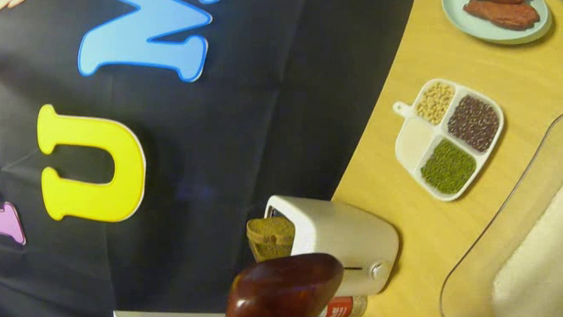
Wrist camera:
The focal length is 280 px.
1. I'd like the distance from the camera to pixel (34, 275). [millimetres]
540 millimetres
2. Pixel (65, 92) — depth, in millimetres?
476 millimetres
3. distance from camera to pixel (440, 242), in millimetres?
312 millimetres
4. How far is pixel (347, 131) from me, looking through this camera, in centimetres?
63 centimetres
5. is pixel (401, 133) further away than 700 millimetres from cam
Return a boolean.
False
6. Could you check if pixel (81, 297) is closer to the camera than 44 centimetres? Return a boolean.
False
